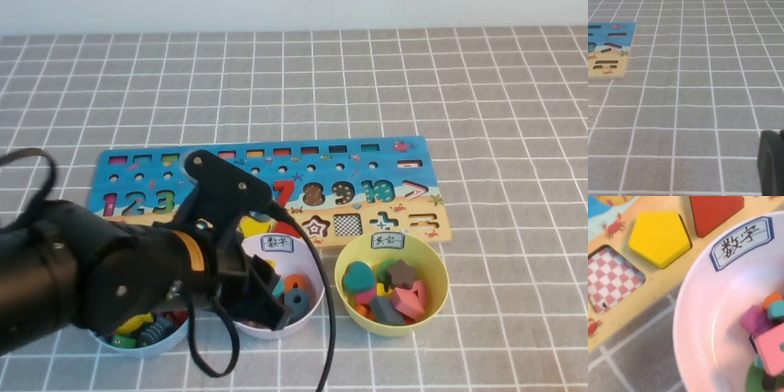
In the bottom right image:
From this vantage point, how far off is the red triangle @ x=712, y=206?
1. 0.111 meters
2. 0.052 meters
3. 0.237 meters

3. 0.237 meters

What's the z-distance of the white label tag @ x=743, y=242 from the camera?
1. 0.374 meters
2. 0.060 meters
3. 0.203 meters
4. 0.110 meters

3. 0.203 meters

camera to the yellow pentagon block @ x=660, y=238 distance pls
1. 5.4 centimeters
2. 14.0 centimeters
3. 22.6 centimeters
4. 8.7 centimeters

3. 22.6 centimeters

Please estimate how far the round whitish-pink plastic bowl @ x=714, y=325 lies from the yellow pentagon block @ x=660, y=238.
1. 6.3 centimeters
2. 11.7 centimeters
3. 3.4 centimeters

1. 6.3 centimeters

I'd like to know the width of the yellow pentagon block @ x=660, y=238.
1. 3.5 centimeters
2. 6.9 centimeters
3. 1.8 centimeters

1. 3.5 centimeters

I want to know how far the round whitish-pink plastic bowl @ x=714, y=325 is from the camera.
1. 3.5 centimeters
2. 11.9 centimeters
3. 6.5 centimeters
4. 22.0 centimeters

4. 22.0 centimeters

